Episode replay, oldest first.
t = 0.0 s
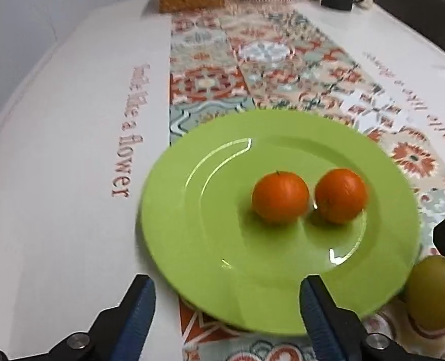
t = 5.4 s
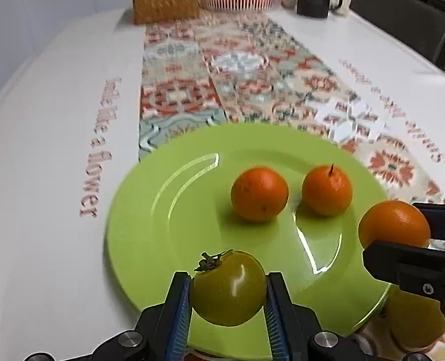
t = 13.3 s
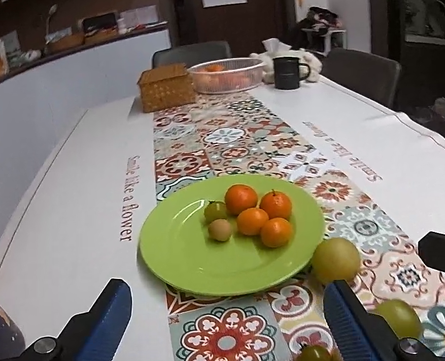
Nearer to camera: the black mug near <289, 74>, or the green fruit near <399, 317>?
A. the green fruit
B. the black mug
A.
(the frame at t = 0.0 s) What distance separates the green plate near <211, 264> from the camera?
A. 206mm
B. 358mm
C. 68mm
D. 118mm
A.
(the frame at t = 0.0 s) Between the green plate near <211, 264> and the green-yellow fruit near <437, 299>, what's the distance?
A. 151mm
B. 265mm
A.
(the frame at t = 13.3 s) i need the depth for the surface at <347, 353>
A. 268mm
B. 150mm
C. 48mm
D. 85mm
D.
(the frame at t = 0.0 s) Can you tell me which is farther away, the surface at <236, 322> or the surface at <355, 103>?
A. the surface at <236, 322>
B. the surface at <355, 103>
B.
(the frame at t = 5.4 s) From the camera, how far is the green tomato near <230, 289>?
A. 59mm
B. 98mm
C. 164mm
B.
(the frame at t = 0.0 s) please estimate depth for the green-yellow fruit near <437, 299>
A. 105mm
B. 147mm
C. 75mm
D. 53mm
B.
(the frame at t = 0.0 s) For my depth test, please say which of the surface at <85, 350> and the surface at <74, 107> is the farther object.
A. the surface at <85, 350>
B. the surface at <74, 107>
B.
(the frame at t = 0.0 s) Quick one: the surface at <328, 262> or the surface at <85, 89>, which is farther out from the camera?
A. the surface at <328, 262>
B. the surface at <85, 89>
B.
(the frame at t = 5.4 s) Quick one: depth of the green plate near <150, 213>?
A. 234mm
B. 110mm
A.
